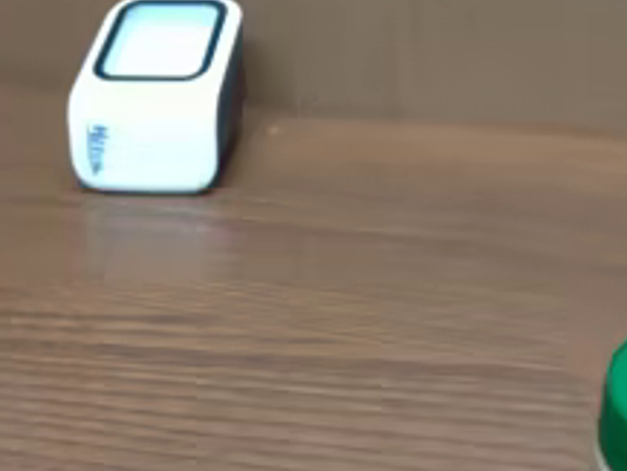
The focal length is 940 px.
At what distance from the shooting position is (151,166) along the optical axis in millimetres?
552

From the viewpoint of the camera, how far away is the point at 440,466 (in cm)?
35.8

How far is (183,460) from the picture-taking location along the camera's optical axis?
36.9cm

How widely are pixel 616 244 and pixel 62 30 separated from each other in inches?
17.72

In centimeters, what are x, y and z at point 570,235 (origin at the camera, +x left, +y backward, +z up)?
(-13.8, -49.5, 0.0)

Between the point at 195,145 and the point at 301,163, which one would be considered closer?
the point at 195,145

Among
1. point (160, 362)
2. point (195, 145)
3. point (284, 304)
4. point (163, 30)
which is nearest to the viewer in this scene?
point (160, 362)

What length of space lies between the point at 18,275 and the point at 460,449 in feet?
0.82

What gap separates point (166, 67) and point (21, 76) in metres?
0.25

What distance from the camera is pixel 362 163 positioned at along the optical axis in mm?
582

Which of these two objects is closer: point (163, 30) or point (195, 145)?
point (195, 145)

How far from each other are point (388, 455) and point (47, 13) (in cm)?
48.9

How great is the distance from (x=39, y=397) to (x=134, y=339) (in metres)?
0.05

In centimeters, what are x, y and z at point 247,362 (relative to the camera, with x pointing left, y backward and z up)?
(2.8, -41.9, -5.4)

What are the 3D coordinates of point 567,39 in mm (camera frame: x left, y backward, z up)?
(-162, -577, 125)

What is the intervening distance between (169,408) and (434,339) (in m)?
0.12

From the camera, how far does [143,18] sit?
0.59m

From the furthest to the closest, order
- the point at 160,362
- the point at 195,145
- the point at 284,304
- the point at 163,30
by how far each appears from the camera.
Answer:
the point at 163,30 > the point at 195,145 > the point at 284,304 > the point at 160,362

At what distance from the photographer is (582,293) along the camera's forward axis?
0.45 meters

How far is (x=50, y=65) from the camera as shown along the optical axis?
2.417 feet

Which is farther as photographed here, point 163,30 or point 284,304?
point 163,30

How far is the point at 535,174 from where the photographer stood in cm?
55.7

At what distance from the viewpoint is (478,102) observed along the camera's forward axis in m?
0.62
